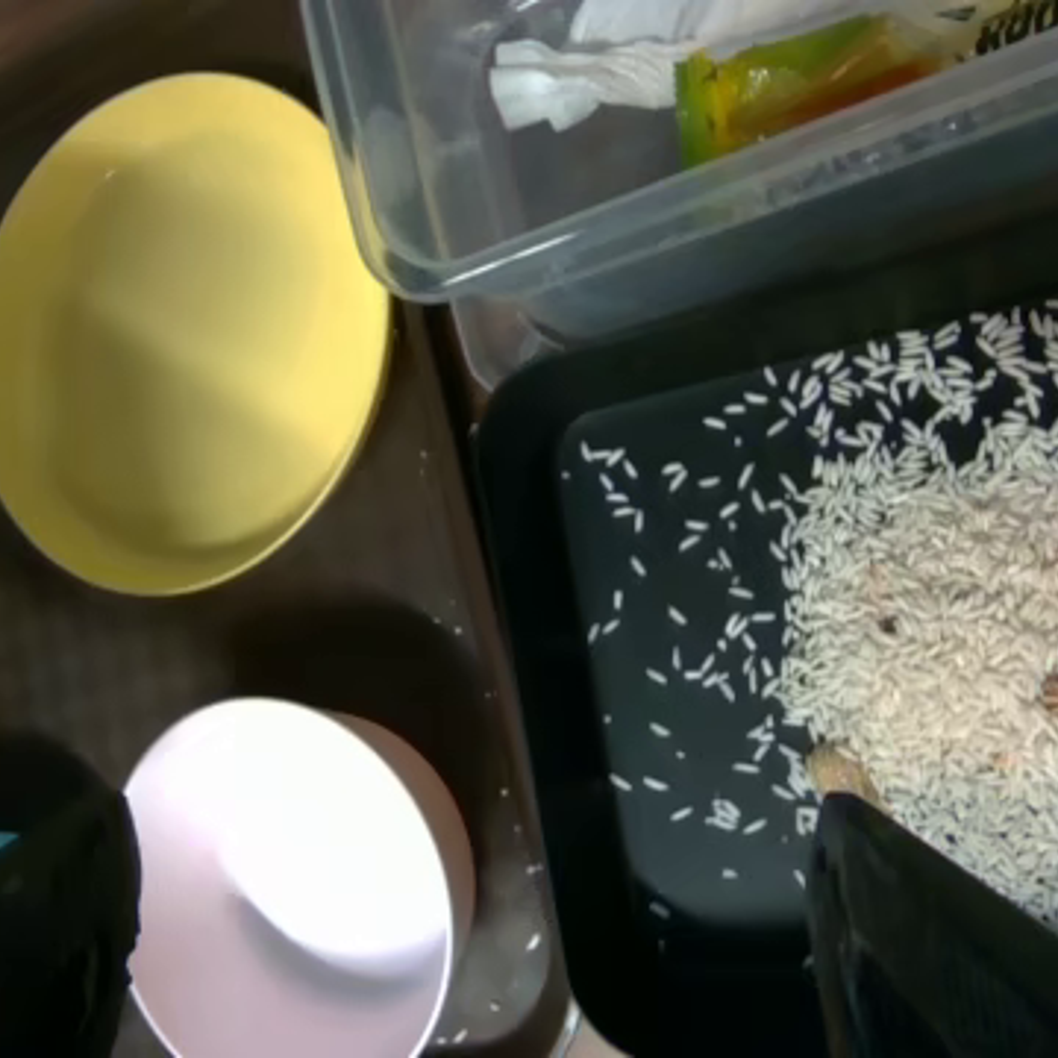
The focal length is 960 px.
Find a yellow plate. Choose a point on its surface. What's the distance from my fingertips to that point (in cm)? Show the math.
Where the fingertips would meet: at (459, 875), depth ≈ 9.5 cm
Yellow plate: at (180, 307), depth ≈ 35.5 cm
Forward = object depth - fingertip depth = 35.5 - 9.5 = 26.0 cm
Right of the fingertips ≈ -10.5 cm
Down from the fingertips ≈ -11.6 cm
Distance = √(forward² + right² + down²) = √(26.0² + (-10.5)² + (-11.6)²) = 30.3 cm
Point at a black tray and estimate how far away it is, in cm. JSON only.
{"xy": [700, 988], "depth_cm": 27.2}
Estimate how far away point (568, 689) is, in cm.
28.7
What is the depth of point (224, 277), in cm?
34.8
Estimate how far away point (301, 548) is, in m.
0.33
